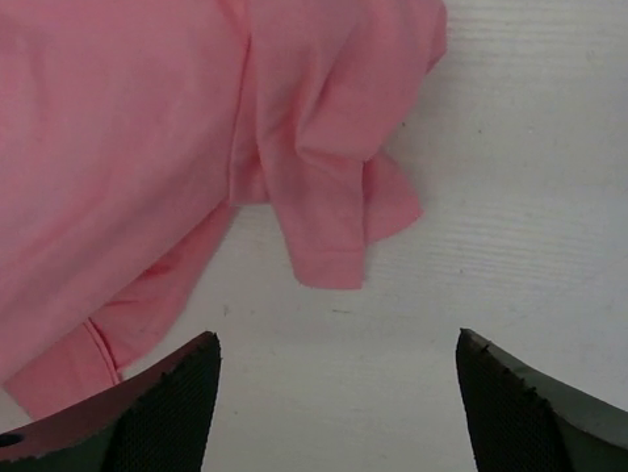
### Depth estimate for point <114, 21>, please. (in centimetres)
~22.9 cm

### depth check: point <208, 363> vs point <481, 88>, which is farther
point <481, 88>

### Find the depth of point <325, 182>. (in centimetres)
~23.9 cm

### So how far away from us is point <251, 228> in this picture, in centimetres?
~26.4 cm

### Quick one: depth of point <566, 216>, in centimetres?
~23.9 cm

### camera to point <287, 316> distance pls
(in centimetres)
~27.7 cm

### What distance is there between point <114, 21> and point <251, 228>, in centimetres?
~10.8 cm

